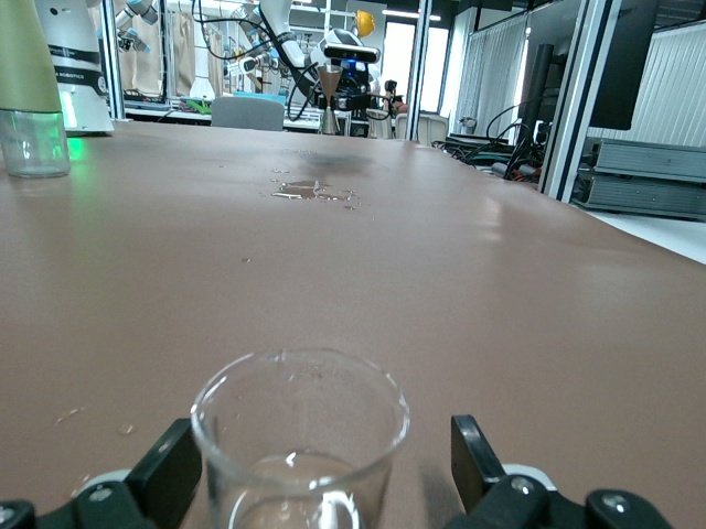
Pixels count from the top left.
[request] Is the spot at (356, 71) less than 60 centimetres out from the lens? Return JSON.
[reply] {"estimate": false}
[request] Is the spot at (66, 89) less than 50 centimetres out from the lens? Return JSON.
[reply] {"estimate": false}
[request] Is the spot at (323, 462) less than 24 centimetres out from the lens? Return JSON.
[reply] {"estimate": true}
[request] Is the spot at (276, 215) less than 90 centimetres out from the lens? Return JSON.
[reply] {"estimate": true}
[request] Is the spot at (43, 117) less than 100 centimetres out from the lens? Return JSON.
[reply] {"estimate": true}
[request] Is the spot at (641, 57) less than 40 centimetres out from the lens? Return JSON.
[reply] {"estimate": false}
